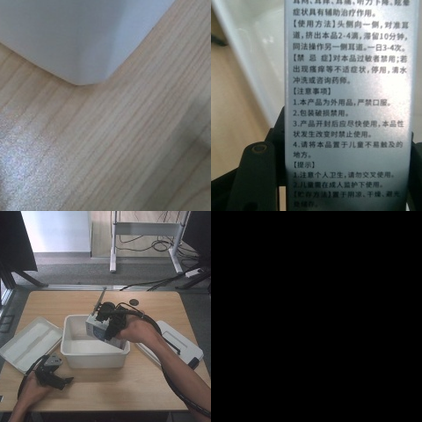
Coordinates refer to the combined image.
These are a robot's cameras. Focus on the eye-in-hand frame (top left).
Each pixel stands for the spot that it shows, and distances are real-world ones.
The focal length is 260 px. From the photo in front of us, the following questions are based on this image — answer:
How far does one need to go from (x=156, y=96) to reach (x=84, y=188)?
49 mm

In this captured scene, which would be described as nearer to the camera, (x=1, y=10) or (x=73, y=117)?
(x=1, y=10)

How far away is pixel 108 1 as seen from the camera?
0.068 m

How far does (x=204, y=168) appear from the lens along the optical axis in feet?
0.333

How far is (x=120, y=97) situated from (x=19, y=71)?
0.045 meters

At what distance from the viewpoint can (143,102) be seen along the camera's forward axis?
0.363ft

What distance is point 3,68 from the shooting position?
0.361ft

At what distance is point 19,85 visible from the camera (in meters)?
0.108

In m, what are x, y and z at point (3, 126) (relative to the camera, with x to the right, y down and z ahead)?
(-0.041, 0.008, 0.099)

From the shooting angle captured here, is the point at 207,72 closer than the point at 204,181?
No

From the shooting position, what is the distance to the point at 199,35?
129 millimetres

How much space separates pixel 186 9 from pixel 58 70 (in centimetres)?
7.7

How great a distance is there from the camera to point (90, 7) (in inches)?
2.68

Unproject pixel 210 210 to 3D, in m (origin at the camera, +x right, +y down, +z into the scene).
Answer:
(0.037, 0.038, 0.095)

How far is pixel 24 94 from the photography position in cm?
10.6

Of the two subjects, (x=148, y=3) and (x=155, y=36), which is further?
(x=155, y=36)

